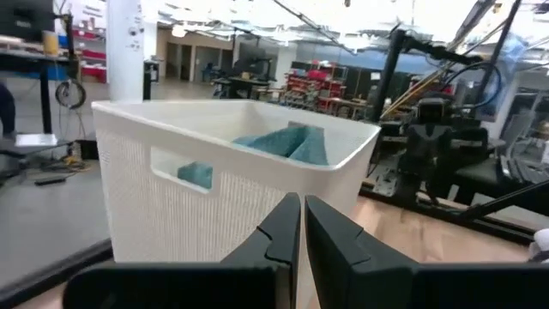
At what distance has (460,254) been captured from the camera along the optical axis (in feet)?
1.440

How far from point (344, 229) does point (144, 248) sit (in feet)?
1.050

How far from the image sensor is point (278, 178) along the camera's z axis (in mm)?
216

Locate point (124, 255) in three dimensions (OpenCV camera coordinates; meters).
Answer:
(-0.193, 0.125, 0.349)

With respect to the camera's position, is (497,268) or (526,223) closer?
(497,268)

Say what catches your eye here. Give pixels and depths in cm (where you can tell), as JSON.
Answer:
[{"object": "basket wall", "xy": [171, 179], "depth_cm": 27.3}, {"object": "teal garment", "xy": [287, 141]}]

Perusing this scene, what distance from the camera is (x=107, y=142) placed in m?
0.300

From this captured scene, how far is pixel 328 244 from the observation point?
0.075 metres

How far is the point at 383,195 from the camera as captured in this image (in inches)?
23.55

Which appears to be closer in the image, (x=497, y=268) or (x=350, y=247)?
(x=497, y=268)

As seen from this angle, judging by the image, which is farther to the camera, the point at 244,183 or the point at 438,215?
the point at 438,215

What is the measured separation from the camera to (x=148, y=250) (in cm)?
32.5

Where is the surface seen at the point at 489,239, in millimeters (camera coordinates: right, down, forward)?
(378, 146, 489)

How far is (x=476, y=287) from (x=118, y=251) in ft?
1.333

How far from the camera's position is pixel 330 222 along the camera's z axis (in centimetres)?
8.0

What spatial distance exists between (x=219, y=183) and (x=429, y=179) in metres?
0.606

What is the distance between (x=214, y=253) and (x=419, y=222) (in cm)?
40.8

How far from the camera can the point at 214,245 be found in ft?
0.890
